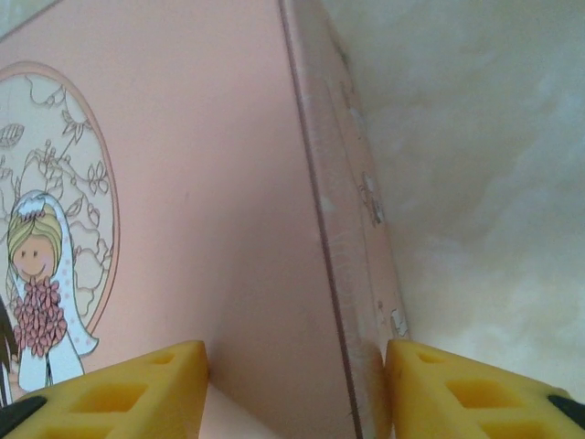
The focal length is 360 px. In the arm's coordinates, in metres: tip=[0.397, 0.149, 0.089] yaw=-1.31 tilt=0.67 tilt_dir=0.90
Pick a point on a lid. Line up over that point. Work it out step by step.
Lid: pixel (202, 183)
Spot straight below the gripper: (295, 359)
Gap right in the image ≈ -0.023 m
Gap up in the image ≈ 0.046 m
Image right, in the arm's axes = (cos(yaw), sin(yaw)) = (cos(-1.31), sin(-1.31)) = (0.258, -0.966)
Image up, in the arm's axes = (-sin(yaw), cos(yaw)) = (0.966, 0.258)
Move = gap right * image right + gap up * image up = -0.023 * (0.258, -0.966) + 0.046 * (0.966, 0.258) = (0.039, 0.034) m
Goal = tip + move = (0.397, 0.149) + (0.039, 0.034) = (0.436, 0.183) m
Distance to move = sqrt(0.039^2 + 0.034^2) = 0.052 m
Lined up before moving (within 0.02 m)? 0.052 >= 0.02, so no
